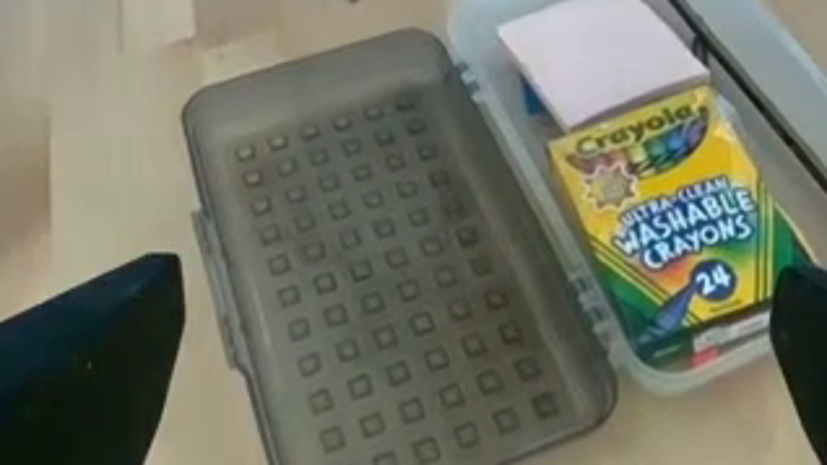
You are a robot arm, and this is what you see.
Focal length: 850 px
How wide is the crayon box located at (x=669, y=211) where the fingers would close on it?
7.1 cm
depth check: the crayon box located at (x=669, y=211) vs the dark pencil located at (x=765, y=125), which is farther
the dark pencil
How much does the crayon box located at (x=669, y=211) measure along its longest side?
10.7 cm
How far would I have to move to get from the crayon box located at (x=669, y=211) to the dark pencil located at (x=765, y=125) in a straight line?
10.3 cm
